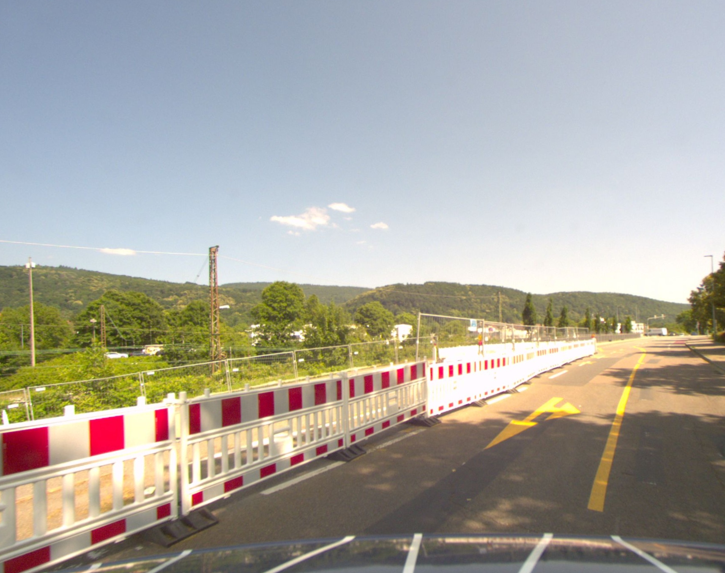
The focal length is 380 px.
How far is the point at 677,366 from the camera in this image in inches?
615

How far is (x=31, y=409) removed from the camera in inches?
758

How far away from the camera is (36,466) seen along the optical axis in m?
2.52

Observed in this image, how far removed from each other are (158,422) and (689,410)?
1827cm

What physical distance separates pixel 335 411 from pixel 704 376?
1525cm

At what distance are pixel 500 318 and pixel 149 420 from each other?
5706 centimetres

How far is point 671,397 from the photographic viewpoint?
868cm

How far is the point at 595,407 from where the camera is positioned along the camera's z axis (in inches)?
307

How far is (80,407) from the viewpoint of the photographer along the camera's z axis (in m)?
20.3

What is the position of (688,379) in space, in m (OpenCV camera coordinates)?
(11.32, 3.14, 11.49)

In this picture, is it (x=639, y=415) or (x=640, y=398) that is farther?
(x=640, y=398)

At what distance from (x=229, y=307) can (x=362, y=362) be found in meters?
12.5

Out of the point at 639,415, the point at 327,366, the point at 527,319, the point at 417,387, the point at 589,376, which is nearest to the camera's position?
the point at 417,387

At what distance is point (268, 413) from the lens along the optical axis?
3.93 m

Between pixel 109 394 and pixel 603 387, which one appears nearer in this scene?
pixel 603 387

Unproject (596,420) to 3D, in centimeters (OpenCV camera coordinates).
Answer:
(456, 256, 660)

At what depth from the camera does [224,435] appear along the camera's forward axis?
3.52m

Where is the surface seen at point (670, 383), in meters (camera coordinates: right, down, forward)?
(10.08, 3.09, 10.91)

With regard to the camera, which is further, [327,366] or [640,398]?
[327,366]

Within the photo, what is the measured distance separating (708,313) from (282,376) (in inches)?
2441

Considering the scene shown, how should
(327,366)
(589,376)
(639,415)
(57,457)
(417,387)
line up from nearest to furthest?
(57,457)
(417,387)
(639,415)
(589,376)
(327,366)

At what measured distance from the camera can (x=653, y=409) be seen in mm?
7429

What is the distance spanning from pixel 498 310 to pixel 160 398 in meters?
54.3
